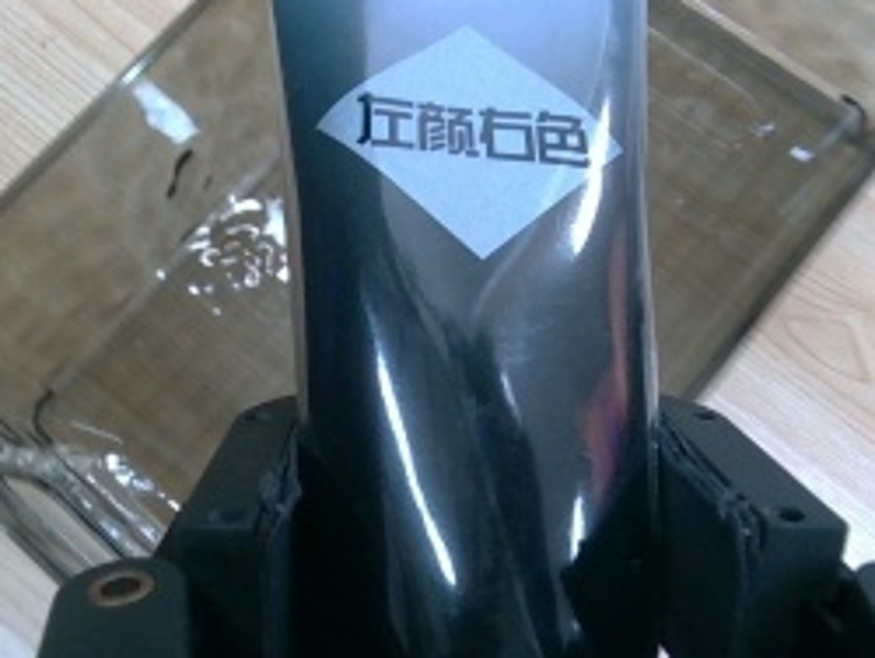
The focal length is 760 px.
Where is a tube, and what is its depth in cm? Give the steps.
Location: (467, 92)
Opposite edges: (304, 411), (654, 403)
Span in the image = sqrt((654 - 304)^2 + (411 - 403)^2) = 350 px
Physical span ≈ 3.7 cm
Depth = focal length * physical span / span in the image = 760 * 3.7 / 350 = 8.0 cm
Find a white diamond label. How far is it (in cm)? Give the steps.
Location: (488, 145)
Opposite edges: (390, 68), (556, 202)
Span in the image = sqrt((556 - 390)^2 + (202 - 68)^2) = 213 px
Physical span ≈ 2.2 cm
Depth = focal length * physical span / span in the image = 760 * 2.2 / 213 = 7.8 cm
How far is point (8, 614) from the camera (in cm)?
23.7
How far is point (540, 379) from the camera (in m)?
0.077
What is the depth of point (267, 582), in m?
0.071
